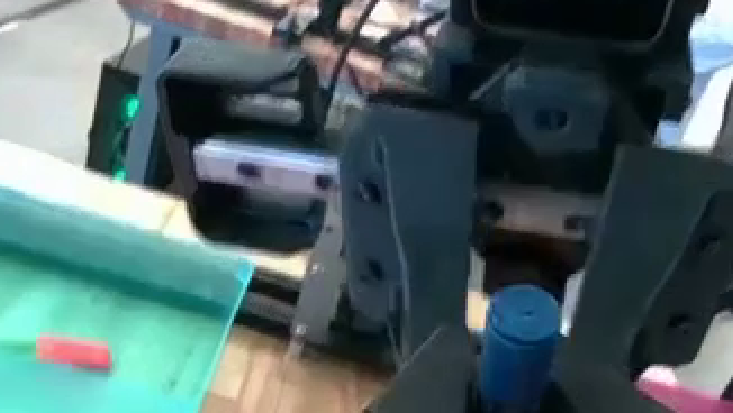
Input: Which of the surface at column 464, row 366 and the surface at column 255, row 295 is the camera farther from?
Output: the surface at column 255, row 295
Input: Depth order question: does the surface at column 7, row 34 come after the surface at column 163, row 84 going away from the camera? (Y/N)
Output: Y
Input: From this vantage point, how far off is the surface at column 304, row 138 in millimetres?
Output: ~188 mm
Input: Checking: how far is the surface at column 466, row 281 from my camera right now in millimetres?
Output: ~151 mm
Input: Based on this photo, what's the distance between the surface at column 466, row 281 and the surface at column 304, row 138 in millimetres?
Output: ~61 mm
